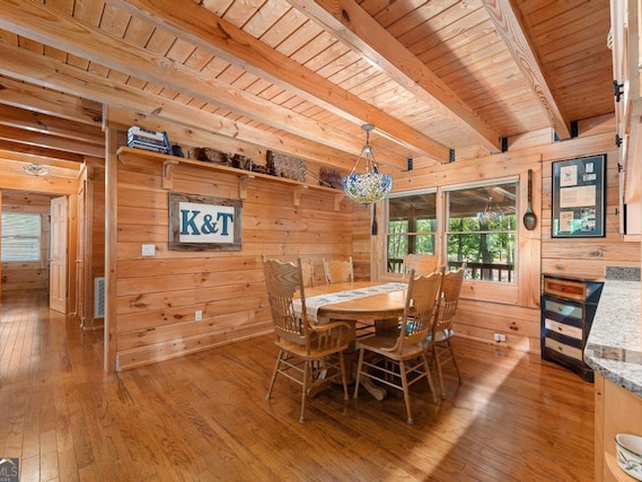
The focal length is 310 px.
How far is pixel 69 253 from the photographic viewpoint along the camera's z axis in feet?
16.5

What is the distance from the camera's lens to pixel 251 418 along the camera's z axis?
7.04 feet

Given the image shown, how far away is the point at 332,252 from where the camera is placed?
5129 mm

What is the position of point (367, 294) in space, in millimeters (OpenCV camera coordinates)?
(416, 485, 2878)

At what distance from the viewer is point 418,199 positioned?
477 cm

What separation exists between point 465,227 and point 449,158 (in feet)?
3.13

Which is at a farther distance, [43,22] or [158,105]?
[158,105]

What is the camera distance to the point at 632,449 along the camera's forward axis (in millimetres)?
814

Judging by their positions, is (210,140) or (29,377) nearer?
(29,377)

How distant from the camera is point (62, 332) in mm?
4076

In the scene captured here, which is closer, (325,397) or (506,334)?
(325,397)

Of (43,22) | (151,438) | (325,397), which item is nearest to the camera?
(43,22)

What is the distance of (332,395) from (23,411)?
2.22 m

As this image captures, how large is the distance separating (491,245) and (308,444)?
3.31 metres

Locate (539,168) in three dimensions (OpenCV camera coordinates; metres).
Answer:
(2.44, -0.81, 3.62)

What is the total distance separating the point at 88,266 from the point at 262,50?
161 inches

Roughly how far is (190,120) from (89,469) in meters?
2.78

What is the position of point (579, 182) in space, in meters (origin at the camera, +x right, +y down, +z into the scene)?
(2.67, -0.61, 3.37)

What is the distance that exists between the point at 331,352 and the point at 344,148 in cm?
241

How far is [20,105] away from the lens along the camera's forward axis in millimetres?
2533

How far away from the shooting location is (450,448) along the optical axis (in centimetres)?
188

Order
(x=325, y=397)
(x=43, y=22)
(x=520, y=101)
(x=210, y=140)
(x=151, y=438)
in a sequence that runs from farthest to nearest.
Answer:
1. (x=210, y=140)
2. (x=520, y=101)
3. (x=325, y=397)
4. (x=151, y=438)
5. (x=43, y=22)

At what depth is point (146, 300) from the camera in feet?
10.1
